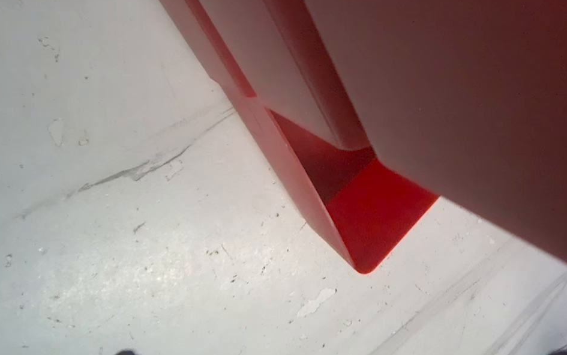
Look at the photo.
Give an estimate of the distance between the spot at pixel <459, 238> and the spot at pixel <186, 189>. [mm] Somewhere around 250 millimeters.
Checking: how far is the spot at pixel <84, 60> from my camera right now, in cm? Its depth is about 20.4 centimeters.
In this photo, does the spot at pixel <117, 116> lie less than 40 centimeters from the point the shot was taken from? yes
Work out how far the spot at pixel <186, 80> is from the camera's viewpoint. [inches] About 8.8 inches.
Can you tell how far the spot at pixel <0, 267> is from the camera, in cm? Maybe 21.8 centimeters.
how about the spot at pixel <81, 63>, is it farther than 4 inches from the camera yes
